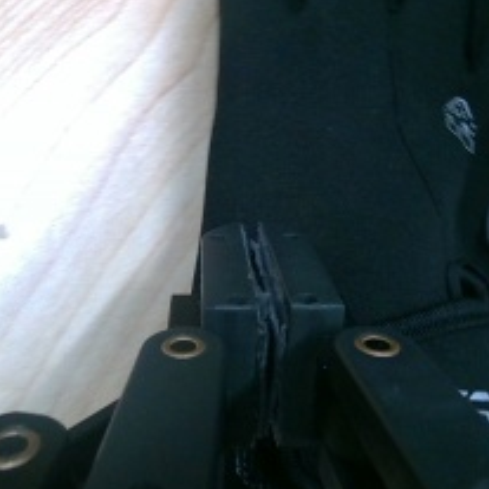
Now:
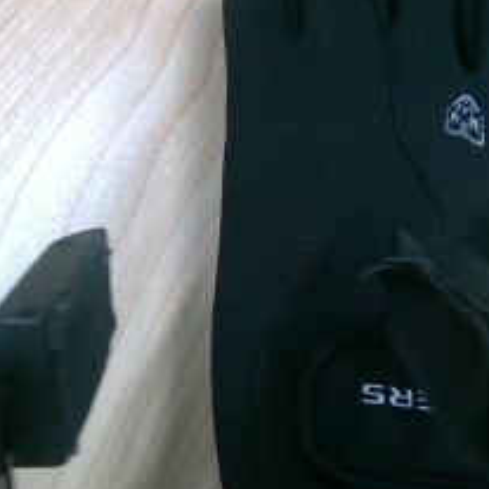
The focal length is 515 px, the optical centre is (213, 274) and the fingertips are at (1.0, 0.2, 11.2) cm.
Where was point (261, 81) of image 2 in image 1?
[253, 66]
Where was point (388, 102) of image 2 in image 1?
[391, 94]
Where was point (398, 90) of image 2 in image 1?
[401, 82]
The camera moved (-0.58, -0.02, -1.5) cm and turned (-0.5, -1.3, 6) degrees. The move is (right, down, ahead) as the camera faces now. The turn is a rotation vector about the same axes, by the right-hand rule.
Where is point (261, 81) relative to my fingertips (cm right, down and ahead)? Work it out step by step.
In image 1: (253, 66)
Lens distortion: small
Corrected for the turn = (253, 66) rotated by (0.5, 1.3, -6) degrees = (243, 57)
Parallax in y = 57 - 81 = -24 px
Pixels from centre = 57 - 274 = -217 px
Depth = (focal length · move down - pixels from centre · move ahead) / parallax = (515 · (-0.02) - (-217) · (-1.5)) / (-24) = (-10.3 - 325.5) / (-24) = -335.8 / (-24) = 14.0 cm
Right of the camera = (x - centre x) · depth / focal length = (261 - 213) · 14.0 / 515 = 1.3 cm
Down from the camera = (y - centre y) · depth / focal length = (81 - 274) · 14.0 / 515 = -5.2 cm
Offset = (right, down, depth) - fingertips = (1.3, -5.2, 14.0) - (1.0, 0.2, 11.2) = (0.3, -5.4, 2.8) cm
If I closed now, would that point be between the fingertips? no
